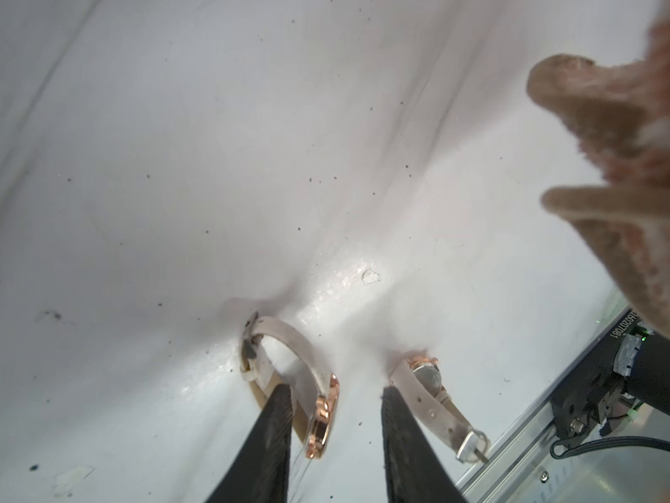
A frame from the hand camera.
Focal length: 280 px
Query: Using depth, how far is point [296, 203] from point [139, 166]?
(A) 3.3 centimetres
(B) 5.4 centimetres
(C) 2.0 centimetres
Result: (B) 5.4 centimetres
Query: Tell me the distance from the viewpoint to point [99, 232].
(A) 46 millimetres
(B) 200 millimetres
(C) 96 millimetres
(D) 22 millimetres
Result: (C) 96 millimetres
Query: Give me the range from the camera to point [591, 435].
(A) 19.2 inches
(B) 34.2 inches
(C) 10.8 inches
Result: (C) 10.8 inches
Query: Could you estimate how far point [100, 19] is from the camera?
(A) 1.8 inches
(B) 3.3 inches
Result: (B) 3.3 inches
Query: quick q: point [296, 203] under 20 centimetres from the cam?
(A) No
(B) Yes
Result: (B) Yes
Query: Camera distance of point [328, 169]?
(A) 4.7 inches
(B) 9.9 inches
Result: (A) 4.7 inches
